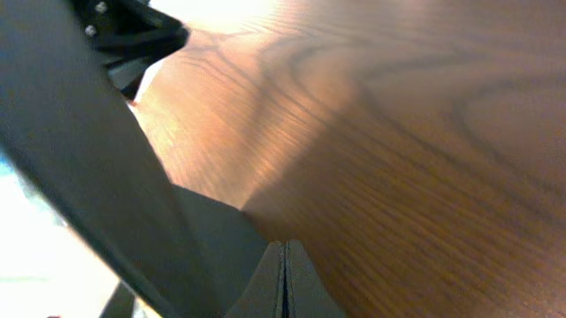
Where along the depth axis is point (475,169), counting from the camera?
164 millimetres
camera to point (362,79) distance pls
253 millimetres
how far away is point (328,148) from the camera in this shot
249 millimetres
